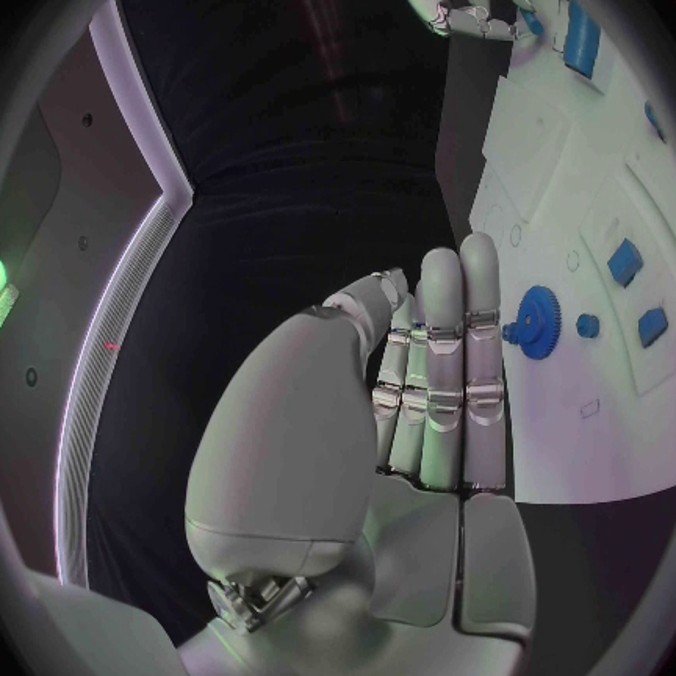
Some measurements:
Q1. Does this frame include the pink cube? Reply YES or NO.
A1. NO.

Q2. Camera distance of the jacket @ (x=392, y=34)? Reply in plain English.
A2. I can't spot any jacket.

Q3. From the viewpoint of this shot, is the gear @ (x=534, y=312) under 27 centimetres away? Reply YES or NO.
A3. YES.

